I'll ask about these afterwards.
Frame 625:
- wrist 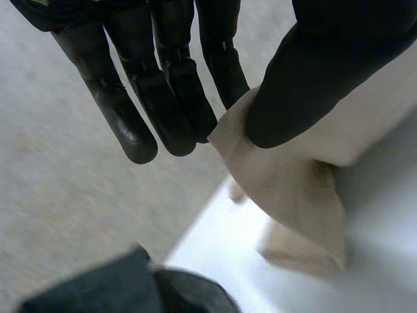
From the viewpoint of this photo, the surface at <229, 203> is 52.4 centimeters away.
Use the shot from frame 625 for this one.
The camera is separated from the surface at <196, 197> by 63.1 centimeters.
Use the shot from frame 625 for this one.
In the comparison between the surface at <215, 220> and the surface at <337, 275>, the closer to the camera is the surface at <337, 275>.
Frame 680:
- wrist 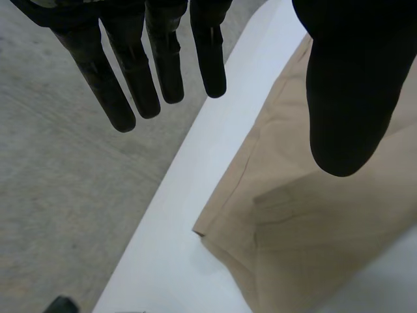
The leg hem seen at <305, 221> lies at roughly 23.3 centimeters from the camera.
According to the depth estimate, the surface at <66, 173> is 52.8 centimeters from the camera.
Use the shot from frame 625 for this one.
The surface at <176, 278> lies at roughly 29.1 centimeters from the camera.
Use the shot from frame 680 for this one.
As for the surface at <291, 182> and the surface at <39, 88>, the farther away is the surface at <39, 88>.
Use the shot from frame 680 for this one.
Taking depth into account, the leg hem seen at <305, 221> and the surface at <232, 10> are 79.3 centimeters apart.
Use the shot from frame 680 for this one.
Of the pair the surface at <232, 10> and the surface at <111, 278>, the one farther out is the surface at <232, 10>.
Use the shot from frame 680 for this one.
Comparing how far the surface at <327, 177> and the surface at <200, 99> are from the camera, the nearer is the surface at <327, 177>.
